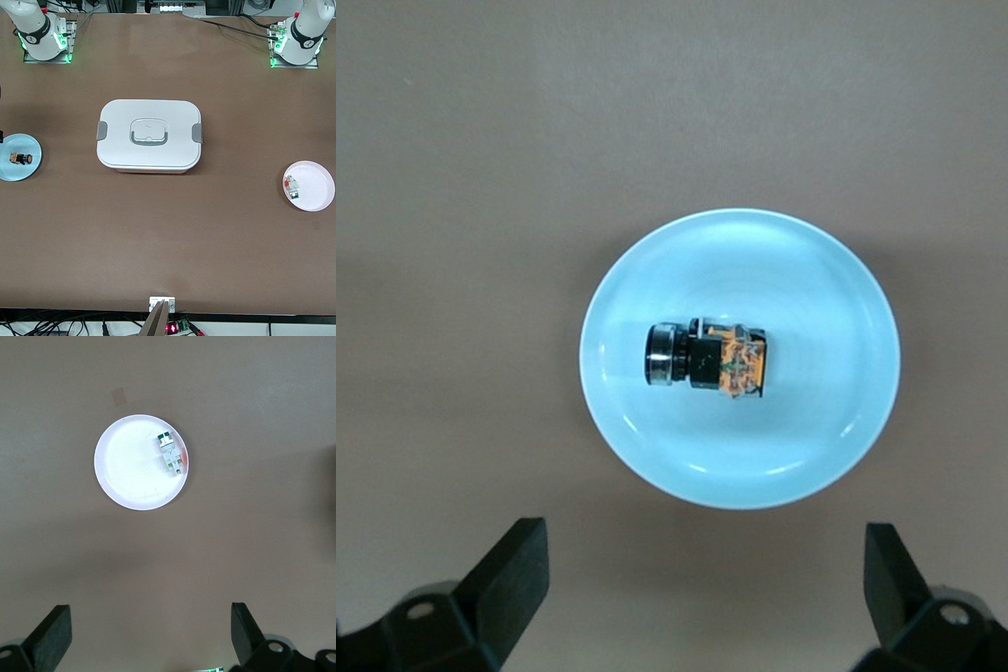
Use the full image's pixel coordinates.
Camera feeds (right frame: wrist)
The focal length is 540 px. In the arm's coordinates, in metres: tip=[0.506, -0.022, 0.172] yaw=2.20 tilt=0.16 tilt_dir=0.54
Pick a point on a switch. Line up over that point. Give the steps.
Switch: at (704, 357)
Where the gripper would land: (727, 374)
Offset right in the picture ≈ -0.012 m
Offset up in the picture ≈ 0.010 m
Picture right, in the arm's axes = (cos(yaw), sin(yaw)) = (cos(2.20), sin(2.20)) = (-0.589, 0.808)
Picture up, in the arm's axes = (-sin(yaw), cos(yaw)) = (-0.808, -0.589)
Move = offset right × picture right + offset up × picture up = -0.012 × (-0.589, 0.808) + 0.010 × (-0.808, -0.589) = (-0.001, -0.016) m
Goal = tip + move = (0.506, -0.022) + (-0.001, -0.016) = (0.505, -0.038) m
Distance to move = √((-0.001)² + (-0.016)²) = 0.016 m
Lined up to begin with (within 0.02 m)? 0.016 < 0.02, so yes
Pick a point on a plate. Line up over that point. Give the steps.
Plate: at (828, 422)
Where the gripper would land: (727, 374)
Offset right in the picture ≈ 0.060 m
Offset up in the picture ≈ -0.040 m
Picture right, in the arm's axes = (cos(yaw), sin(yaw)) = (cos(2.20), sin(2.20)) = (-0.589, 0.808)
Picture up, in the arm's axes = (-sin(yaw), cos(yaw)) = (-0.808, -0.589)
Move = offset right × picture right + offset up × picture up = 0.060 × (-0.589, 0.808) + (-0.040) × (-0.808, -0.589) = (-0.003, 0.072) m
Goal = tip + move = (0.506, -0.022) + (-0.003, 0.072) = (0.503, 0.050) m
Distance to move = √((-0.003)² + 0.072²) = 0.072 m
Lined up to begin with (within 0.02 m)? 0.072 ≥ 0.02, so no
